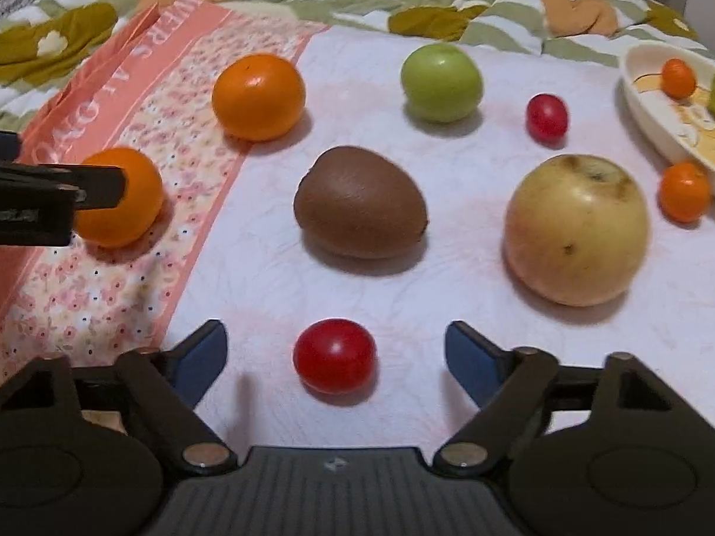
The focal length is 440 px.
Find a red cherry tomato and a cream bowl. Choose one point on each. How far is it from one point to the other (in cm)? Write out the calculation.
Red cherry tomato: at (335, 355), depth: about 16.2 cm
Cream bowl: at (648, 121), depth: about 23.7 cm
Difference in the image plane: about 24.6 cm
Depth difference = 23.7 - 16.2 = 7.5 cm
Total distance = sqrt(difference in the image plane^2 + depth difference^2) = sqrt(24.6^2 + 7.5^2) = 25.7 cm
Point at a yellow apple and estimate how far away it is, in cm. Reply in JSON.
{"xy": [576, 230], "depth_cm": 15.9}
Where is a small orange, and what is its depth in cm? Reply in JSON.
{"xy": [685, 192], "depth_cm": 20.3}
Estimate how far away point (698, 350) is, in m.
0.164
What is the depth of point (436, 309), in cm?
19.7
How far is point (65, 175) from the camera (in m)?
0.142
